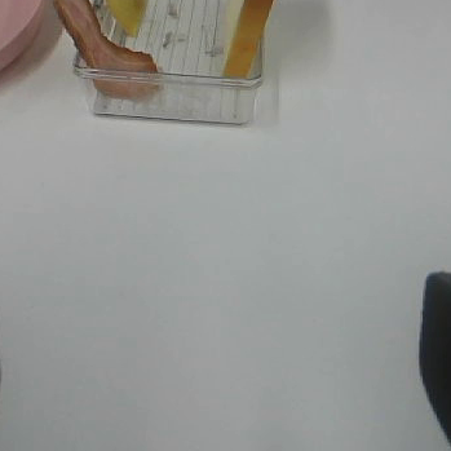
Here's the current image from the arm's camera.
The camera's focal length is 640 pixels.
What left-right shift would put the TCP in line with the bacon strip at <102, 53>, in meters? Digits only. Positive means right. -0.061
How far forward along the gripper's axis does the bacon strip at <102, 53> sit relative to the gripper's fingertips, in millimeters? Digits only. 355
